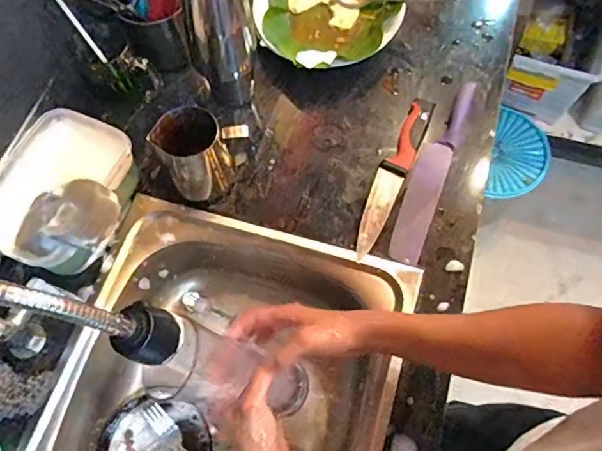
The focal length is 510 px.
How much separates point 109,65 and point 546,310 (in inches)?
24.61

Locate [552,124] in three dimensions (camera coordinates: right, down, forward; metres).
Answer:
(0.750, -0.300, 1.509)

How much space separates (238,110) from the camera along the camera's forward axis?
0.775m

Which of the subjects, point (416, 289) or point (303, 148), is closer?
point (416, 289)

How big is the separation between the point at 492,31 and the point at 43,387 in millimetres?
811

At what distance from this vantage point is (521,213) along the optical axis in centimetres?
165.5

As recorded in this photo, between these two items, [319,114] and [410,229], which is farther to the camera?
[319,114]

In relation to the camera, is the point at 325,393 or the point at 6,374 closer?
the point at 6,374

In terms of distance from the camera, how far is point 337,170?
28.23 inches

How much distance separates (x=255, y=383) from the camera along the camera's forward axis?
503mm

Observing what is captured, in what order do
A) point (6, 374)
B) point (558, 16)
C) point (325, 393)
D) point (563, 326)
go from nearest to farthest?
1. point (563, 326)
2. point (6, 374)
3. point (325, 393)
4. point (558, 16)

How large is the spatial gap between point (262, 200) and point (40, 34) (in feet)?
1.145

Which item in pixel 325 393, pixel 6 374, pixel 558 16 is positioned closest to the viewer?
pixel 6 374

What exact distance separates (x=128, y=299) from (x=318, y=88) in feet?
1.406

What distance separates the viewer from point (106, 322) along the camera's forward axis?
1.266ft

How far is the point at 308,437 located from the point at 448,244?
1.060 feet

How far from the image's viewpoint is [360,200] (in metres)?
0.696

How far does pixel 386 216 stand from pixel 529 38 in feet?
3.791

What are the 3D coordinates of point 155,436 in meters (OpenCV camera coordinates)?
(-0.193, 0.281, 0.672)

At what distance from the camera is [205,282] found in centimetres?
75.5

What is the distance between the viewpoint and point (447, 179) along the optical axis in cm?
70.4

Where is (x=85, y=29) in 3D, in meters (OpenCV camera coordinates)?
(-0.285, -0.259, 0.669)

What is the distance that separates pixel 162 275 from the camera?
0.730 metres
